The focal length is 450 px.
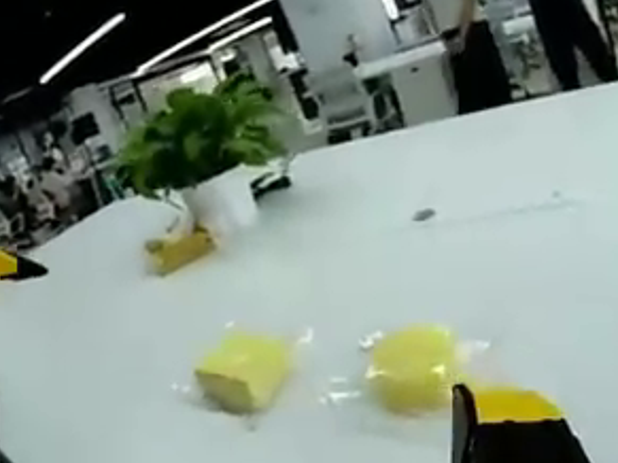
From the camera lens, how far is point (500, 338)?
0.391 metres

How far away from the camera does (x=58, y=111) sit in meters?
5.139

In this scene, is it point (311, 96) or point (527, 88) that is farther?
point (311, 96)

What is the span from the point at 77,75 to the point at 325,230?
565.7 centimetres

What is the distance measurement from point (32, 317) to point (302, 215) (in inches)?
26.17

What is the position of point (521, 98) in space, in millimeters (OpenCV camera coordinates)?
(1626, -936, 2988)

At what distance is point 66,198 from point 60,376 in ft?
18.178

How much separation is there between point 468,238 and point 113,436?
50.2 centimetres

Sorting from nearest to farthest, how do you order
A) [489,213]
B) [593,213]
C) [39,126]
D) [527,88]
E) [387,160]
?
[593,213], [489,213], [387,160], [527,88], [39,126]

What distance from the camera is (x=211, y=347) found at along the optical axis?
22.11 inches

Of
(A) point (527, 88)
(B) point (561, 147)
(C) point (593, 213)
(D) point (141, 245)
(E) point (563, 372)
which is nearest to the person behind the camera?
(E) point (563, 372)

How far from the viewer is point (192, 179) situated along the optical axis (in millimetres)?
896

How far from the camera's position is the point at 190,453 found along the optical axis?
383 mm

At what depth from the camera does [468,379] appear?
36.3 cm

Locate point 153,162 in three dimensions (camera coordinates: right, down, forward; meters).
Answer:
(-0.320, -0.143, 0.882)

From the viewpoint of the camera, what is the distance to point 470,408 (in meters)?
0.097

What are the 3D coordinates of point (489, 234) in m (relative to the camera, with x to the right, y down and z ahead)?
(0.243, 0.008, 0.568)

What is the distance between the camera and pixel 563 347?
34.2 centimetres

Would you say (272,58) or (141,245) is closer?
(141,245)

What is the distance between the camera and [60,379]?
1.920ft

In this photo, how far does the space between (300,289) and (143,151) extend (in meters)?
0.479

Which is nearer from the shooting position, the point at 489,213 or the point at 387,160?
the point at 489,213

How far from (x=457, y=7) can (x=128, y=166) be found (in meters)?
2.190
